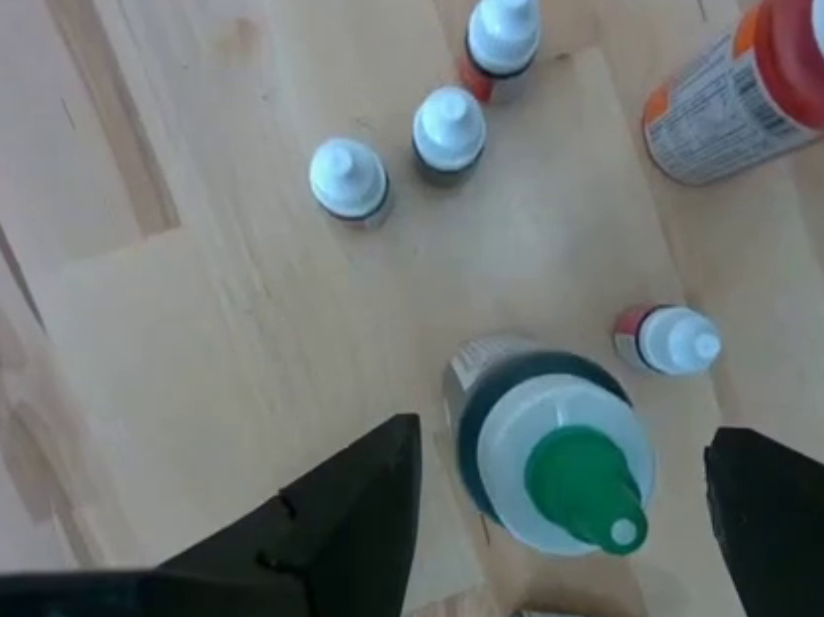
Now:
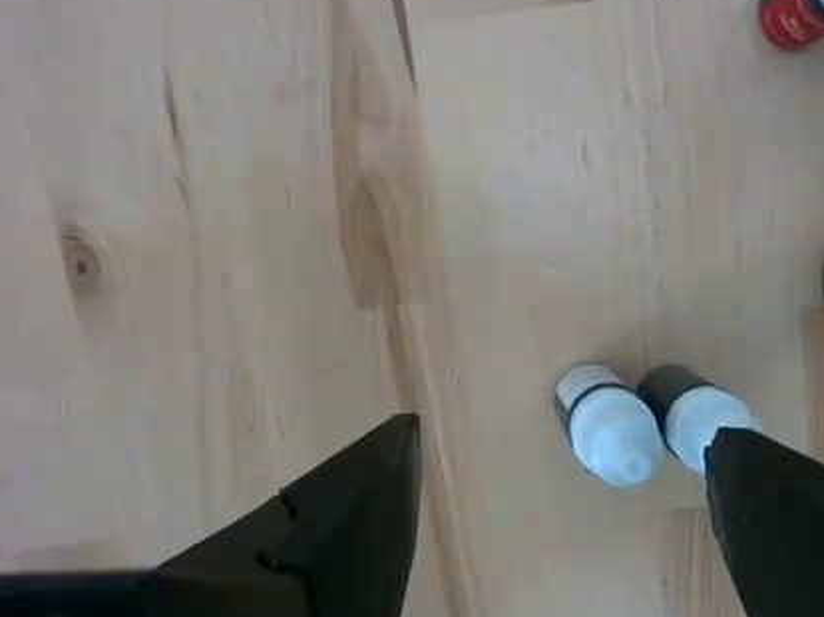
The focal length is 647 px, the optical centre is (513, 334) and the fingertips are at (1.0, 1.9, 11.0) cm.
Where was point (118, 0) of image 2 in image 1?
out of view
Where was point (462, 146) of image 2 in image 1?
[98, 366]
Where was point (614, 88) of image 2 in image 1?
[220, 291]
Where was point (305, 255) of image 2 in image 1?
out of view
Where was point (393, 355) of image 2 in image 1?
[77, 556]
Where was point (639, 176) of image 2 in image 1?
[259, 355]
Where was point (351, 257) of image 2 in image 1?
[18, 479]
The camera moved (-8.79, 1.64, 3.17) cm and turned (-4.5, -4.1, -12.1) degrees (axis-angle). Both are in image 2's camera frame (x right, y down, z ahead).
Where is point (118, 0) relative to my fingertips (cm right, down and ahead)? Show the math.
Match in image 1: out of view, so can't triangulate
Depth ≈ 14.2 cm
Right of the camera = (x − centre x) × depth / focal length = (118 − 513) × 14.2 / 647 = -8.7 cm
Down from the camera = (y − centre y) × depth / focal length = (0 − 334) × 14.2 / 647 = -7.3 cm
Offset = (right, down, depth) − fingertips = (-8.7, -7.3, 14.2) − (1.0, 1.9, 11.0) = (-9.7, -9.2, 3.2) cm
Between the fingers? no
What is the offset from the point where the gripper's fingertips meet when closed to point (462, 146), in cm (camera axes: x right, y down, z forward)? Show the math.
Match in image 1: (98, 366)
Lens distortion: small
Corrected for the turn = (98, 366) rotated by (4.5, 4.1, 12.1) degrees = (166, 236)
Disparity in x = 166 − 462 = -296 px
Pixels from centre = 166 − 513 = -347 px
Depth = (focal length × move right − pixels from centre × move ahead) / disparity = (647 × (-8.79) − (-347) × 3.17) / (-296) = (-5687.13 − (-1099.99)) / (-296) = -4587.14 / (-296) = 15.5 cm
Right of the camera = (x − centre x) × depth / focal length = (462 − 513) × 15.5 / 647 = -1.2 cm
Down from the camera = (y − centre y) × depth / focal length = (146 − 334) × 15.5 / 647 = -4.5 cm
Offset = (right, down, depth) − fingertips = (-1.2, -4.5, 15.5) − (1.0, 1.9, 11.0) = (-2.2, -6.4, 4.5) cm
Between the fingers? no
